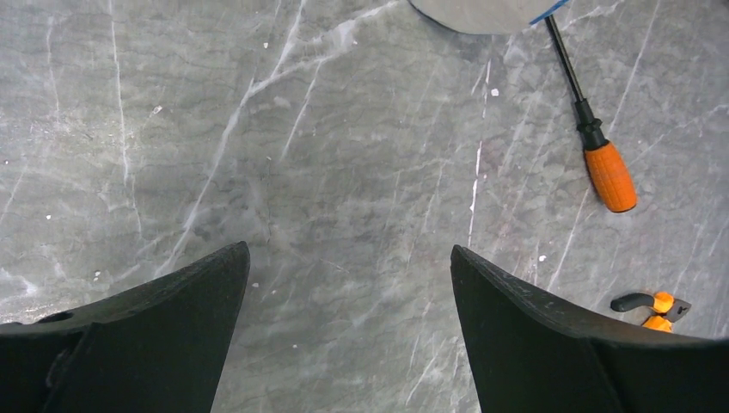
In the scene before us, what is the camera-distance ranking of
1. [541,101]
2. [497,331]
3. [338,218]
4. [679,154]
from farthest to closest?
[679,154]
[541,101]
[338,218]
[497,331]

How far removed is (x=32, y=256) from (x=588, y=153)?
37.4 centimetres

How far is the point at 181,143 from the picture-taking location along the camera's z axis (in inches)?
6.98

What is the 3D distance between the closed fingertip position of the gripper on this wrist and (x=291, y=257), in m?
0.068

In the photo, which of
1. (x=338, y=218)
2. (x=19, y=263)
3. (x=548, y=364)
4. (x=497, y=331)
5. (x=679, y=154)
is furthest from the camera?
(x=679, y=154)

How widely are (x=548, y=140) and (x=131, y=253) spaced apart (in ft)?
0.977

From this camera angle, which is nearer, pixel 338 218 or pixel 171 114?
pixel 171 114

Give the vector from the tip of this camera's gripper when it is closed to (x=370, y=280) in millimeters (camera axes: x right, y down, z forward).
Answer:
(11, 27, 84)

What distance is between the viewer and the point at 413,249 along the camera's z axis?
247mm

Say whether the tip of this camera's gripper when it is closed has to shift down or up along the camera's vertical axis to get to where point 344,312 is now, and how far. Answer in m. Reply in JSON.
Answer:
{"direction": "down", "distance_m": 0.046}

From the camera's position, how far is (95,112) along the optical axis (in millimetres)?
160

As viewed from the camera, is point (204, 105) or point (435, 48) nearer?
point (204, 105)

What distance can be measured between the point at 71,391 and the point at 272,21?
18.3 centimetres

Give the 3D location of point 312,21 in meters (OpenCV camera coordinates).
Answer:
(-0.028, -0.102, 0.201)

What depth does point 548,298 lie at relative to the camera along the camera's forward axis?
93 millimetres

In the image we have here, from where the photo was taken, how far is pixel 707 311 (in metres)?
0.474

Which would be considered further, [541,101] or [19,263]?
[541,101]

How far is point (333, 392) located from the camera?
0.750ft

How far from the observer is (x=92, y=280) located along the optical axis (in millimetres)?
166

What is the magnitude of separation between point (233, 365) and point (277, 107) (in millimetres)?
140

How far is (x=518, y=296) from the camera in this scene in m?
0.093

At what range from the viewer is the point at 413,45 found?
23.2 centimetres

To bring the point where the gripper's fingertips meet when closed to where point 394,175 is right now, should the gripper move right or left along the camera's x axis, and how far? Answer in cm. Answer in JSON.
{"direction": "right", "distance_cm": 2.5}

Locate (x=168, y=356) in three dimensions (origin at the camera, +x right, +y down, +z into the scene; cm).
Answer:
(-4.7, 3.5, 8.8)

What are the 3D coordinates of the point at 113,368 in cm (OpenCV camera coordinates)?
(-4.7, 3.0, 6.9)

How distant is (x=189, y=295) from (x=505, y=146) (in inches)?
9.68

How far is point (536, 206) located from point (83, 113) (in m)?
0.299
